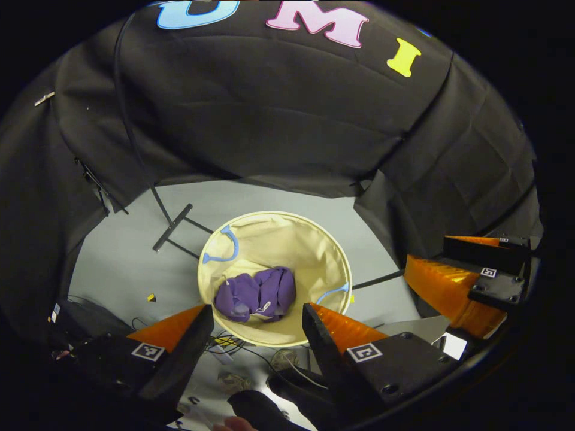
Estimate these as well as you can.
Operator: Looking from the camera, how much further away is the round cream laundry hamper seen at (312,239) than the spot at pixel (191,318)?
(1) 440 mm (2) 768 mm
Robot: (1)
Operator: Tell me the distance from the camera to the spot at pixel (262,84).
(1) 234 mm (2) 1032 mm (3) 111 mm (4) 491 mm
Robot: (4)
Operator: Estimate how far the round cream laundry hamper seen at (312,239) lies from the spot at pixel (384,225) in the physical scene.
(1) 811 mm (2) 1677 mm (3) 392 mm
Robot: (1)
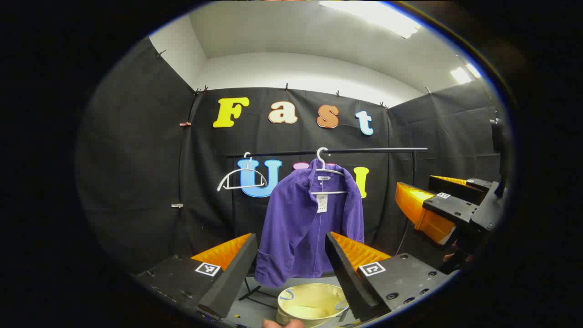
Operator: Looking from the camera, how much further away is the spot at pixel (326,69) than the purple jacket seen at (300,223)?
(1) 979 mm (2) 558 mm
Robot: (1)
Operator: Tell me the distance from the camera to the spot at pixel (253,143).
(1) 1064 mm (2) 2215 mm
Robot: (1)
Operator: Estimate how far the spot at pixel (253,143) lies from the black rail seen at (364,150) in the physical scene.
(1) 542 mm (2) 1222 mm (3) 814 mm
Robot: (3)
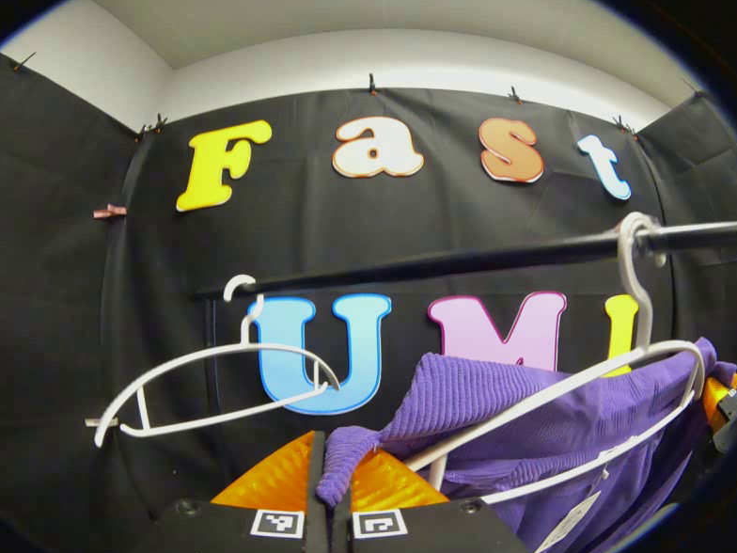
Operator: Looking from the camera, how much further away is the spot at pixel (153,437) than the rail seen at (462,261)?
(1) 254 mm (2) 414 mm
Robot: (2)
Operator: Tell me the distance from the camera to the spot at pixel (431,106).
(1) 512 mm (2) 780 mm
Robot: (2)
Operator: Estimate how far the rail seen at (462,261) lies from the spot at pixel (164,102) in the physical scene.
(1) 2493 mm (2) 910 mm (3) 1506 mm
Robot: (3)
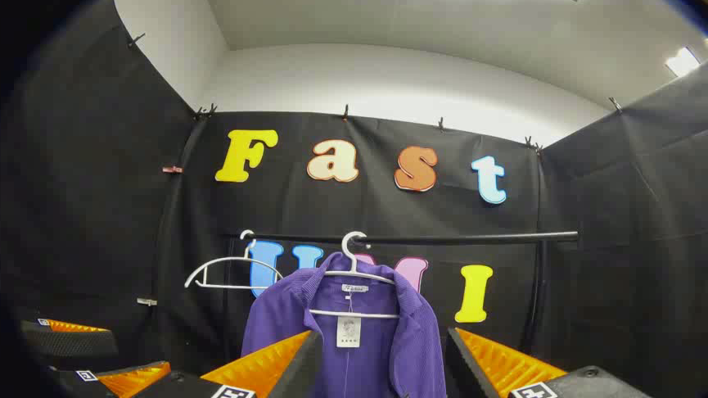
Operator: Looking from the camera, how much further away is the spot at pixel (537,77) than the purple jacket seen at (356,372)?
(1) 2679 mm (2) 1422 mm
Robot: (2)
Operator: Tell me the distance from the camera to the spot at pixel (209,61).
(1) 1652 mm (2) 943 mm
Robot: (1)
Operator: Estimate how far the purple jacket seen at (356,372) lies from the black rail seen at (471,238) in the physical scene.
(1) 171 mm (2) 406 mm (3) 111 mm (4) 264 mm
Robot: (2)
